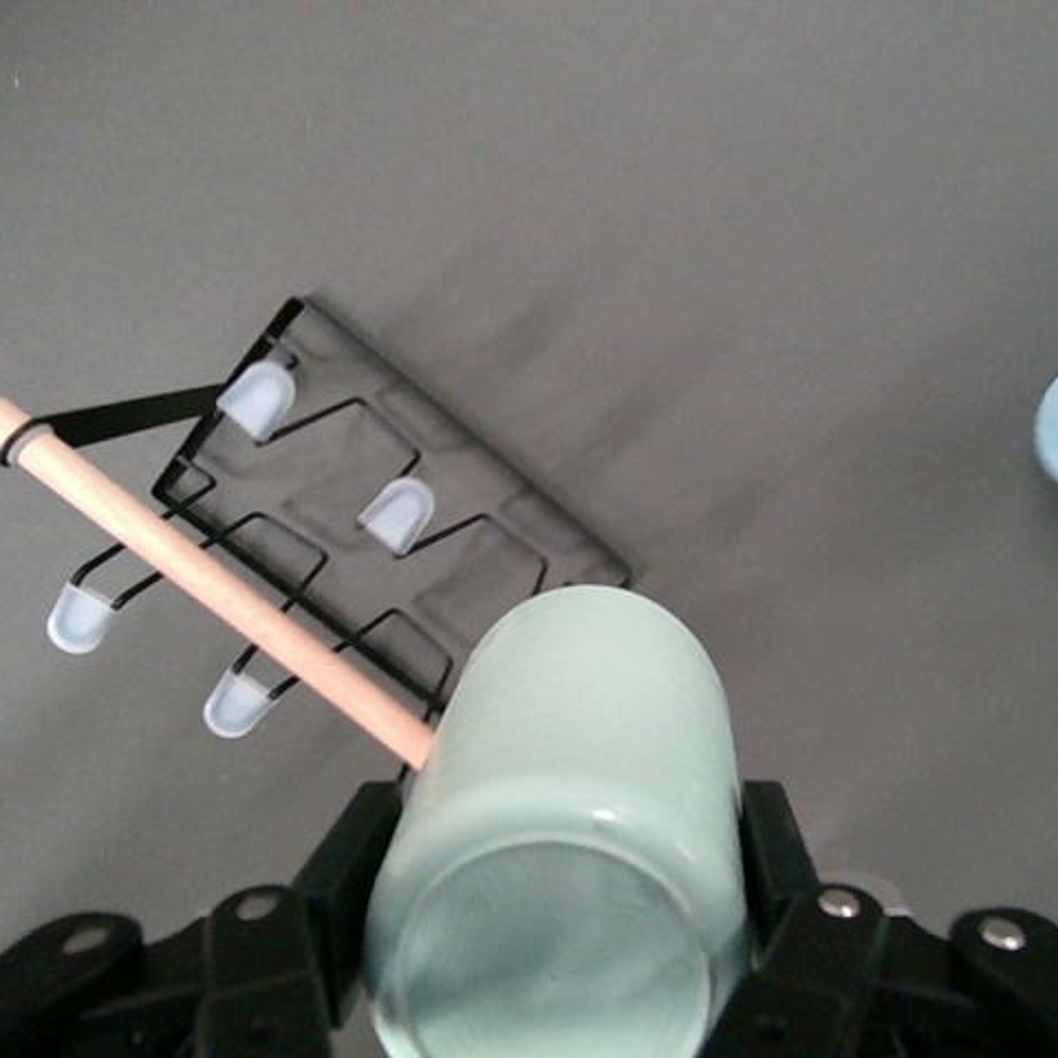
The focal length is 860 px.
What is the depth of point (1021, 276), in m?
0.443
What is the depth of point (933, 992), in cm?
10.2
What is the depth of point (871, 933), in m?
0.106
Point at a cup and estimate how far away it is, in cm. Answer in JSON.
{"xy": [556, 904], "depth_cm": 12.0}
